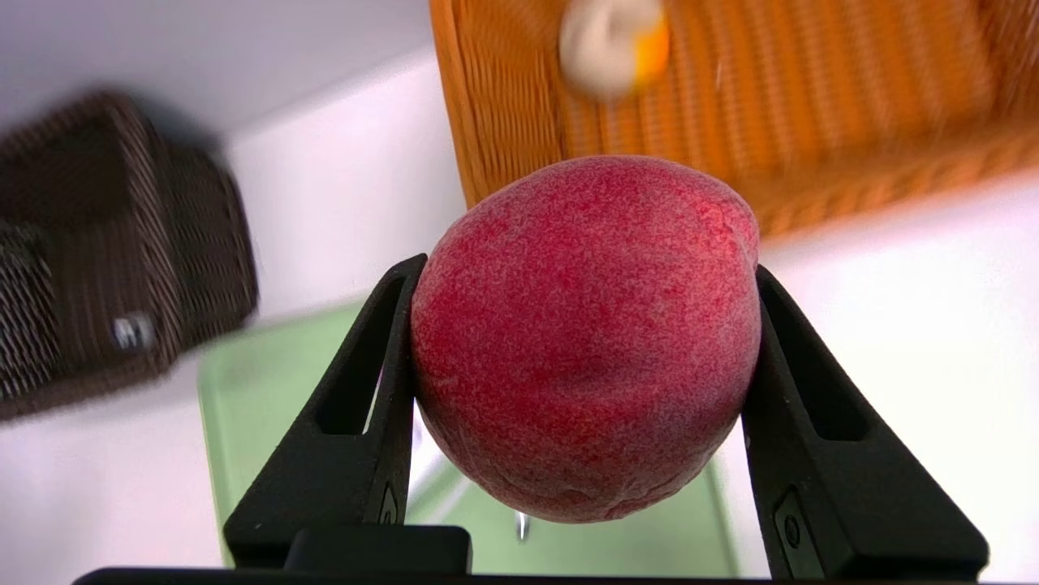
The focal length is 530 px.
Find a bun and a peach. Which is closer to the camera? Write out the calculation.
Bun: pixel (612, 40), depth ≈ 28.2 cm
Peach: pixel (588, 332), depth ≈ 8.3 cm
Depths: 8.3 < 28.2
Closer: peach
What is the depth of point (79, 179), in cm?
40.9
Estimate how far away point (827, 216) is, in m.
0.223
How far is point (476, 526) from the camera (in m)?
0.351
